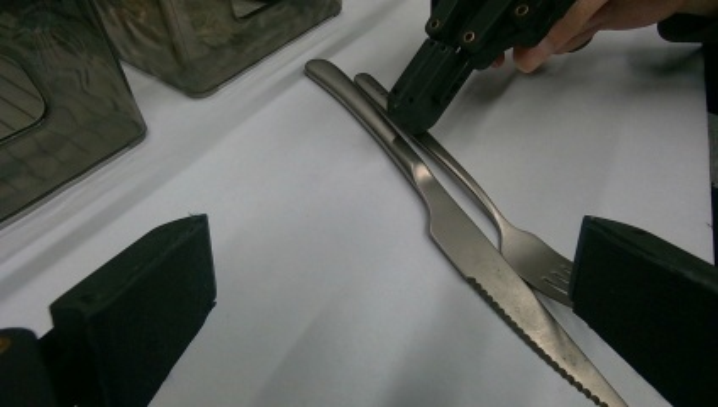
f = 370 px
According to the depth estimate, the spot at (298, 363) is 125 millimeters from the camera.
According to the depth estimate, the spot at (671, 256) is 63 millimeters from the camera.
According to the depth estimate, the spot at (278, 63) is 237 millimeters from the camera.
